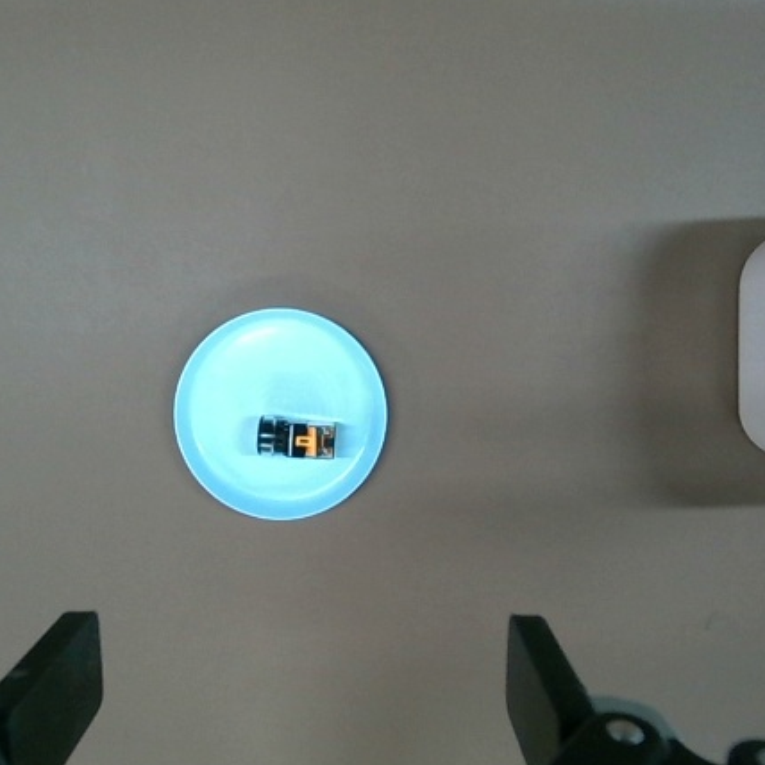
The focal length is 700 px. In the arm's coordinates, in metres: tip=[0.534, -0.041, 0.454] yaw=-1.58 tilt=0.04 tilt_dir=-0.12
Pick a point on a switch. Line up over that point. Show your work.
Switch: pixel (301, 438)
Going straight down, the gripper lands at: (334, 440)
Gap right in the image ≈ -0.028 m
Gap up in the image ≈ 0.004 m
Image right, in the arm's axes = (cos(yaw), sin(yaw)) = (cos(-1.58), sin(-1.58)) = (-0.009, -1.000)
Image up, in the arm's axes = (-sin(yaw), cos(yaw)) = (1.000, -0.009)
Move = gap right × image right + gap up × image up = -0.028 × (-0.009, -1.000) + 0.004 × (1.000, -0.009) = (0.004, 0.028) m
New position = tip + move = (0.534, -0.041) + (0.004, 0.028) = (0.538, -0.013) m
Length of the move = √(0.004² + 0.028²) = 0.028 m
Lined up before the move (within 0.02 m)? 0.028 ≥ 0.02, so no
